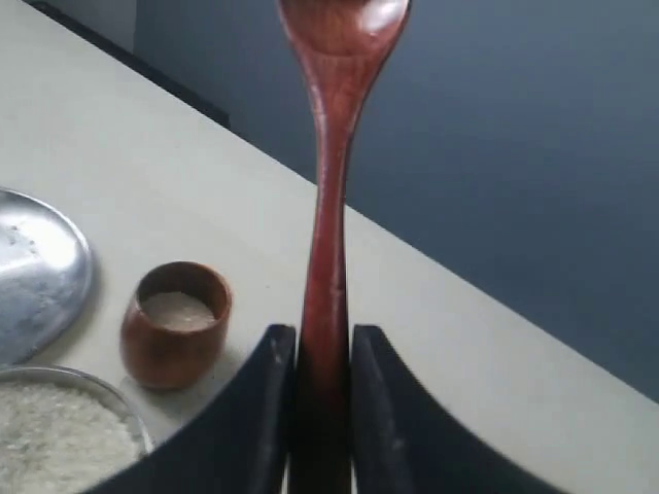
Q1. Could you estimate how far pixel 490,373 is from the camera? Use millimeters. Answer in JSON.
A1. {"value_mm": 512}

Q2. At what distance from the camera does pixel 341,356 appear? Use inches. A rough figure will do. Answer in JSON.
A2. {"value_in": 4}

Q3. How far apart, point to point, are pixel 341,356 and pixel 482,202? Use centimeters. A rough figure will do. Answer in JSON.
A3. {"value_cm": 75}

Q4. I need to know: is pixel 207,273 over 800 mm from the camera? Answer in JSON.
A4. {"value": false}

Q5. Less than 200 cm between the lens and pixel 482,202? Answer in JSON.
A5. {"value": true}

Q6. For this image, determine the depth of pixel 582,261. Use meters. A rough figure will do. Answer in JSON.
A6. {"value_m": 0.78}

